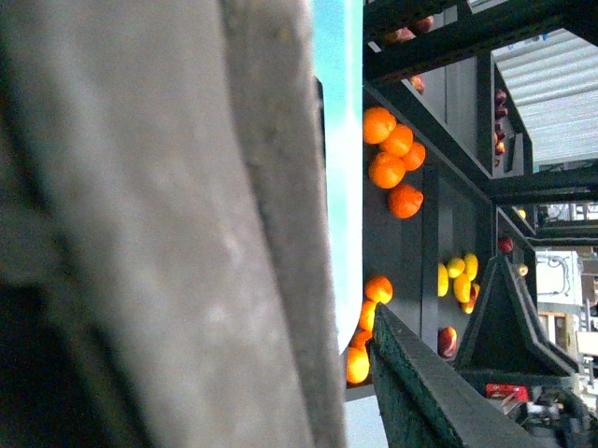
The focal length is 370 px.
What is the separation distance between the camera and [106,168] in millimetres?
64

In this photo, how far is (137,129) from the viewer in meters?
0.07

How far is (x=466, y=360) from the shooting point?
221mm

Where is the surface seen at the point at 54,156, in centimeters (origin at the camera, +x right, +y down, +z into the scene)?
(-4.1, -1.2, 6.2)

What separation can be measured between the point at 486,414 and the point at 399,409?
20 mm

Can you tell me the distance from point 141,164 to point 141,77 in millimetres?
16

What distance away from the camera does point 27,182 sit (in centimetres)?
6.4

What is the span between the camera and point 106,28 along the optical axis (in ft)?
0.21

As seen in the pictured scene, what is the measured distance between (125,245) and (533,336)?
0.729ft

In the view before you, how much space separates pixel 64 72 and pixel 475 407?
0.296 feet

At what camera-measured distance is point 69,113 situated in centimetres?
6.2

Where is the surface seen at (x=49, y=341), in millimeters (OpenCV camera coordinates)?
(-45, 20, 66)

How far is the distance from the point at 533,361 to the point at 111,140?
9.01 inches

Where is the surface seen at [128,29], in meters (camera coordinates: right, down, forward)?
(-0.031, -0.036, 0.067)

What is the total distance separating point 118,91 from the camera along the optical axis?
2.57 inches

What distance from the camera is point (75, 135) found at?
6.2cm

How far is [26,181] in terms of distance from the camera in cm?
6.4

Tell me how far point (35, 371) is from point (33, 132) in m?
0.04
